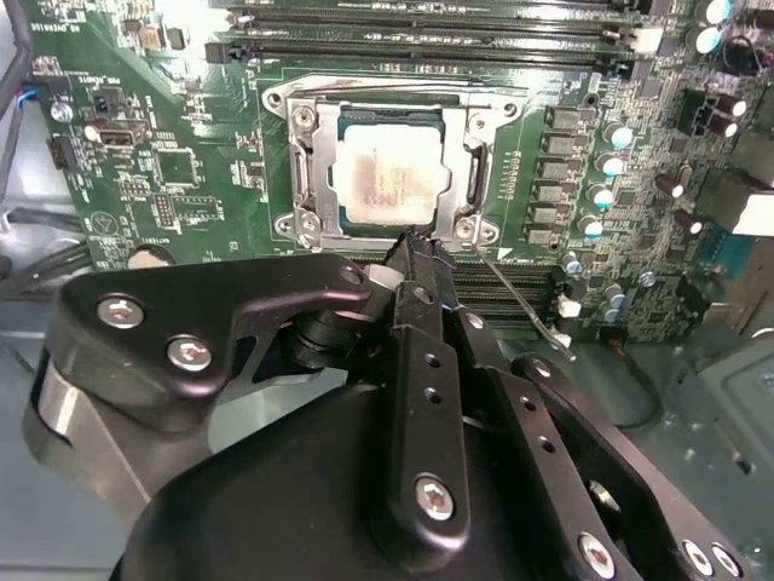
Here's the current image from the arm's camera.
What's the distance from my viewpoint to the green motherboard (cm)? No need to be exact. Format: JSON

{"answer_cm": 20}

